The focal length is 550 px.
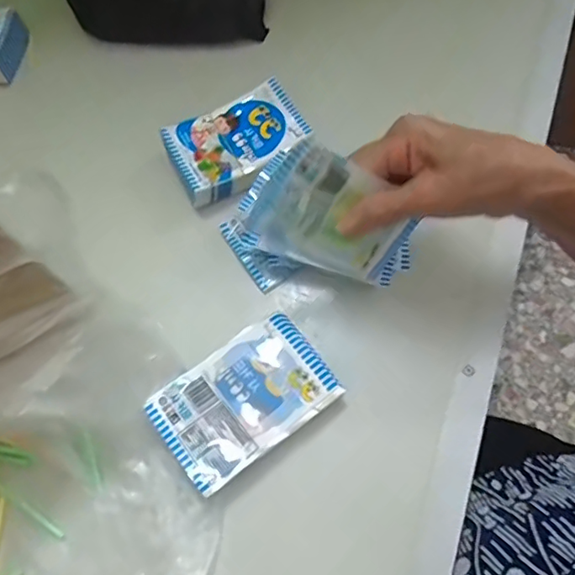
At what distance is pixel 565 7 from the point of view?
1.586 ft

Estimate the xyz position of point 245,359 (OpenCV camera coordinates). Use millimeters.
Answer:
(-28, 47, 357)

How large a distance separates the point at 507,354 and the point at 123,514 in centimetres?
86.3

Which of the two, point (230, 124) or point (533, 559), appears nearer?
point (533, 559)

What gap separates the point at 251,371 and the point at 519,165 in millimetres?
199

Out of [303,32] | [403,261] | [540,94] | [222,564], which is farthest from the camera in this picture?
[303,32]

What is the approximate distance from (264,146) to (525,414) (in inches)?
31.20

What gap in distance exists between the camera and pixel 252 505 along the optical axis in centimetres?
34.8

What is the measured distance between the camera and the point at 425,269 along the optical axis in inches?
15.89

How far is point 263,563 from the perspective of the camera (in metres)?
0.341

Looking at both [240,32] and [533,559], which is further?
[240,32]

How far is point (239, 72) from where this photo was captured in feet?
1.719

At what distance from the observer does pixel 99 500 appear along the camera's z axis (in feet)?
1.139

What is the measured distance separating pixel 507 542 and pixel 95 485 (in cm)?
28.0

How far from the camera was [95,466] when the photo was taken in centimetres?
35.2

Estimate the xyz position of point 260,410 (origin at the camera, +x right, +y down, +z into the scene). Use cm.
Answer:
(-1.7, 7.8, 34.6)

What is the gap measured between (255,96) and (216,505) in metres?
0.312

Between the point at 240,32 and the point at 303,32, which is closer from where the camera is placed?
the point at 240,32

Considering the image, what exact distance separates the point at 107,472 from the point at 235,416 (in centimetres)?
9.1

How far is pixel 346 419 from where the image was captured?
37.2cm

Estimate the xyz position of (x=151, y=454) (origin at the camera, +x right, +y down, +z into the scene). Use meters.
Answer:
(-0.088, 0.108, 0.355)

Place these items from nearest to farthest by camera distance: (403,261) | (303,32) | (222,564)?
(222,564) → (403,261) → (303,32)

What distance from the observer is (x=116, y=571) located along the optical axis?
0.330 metres
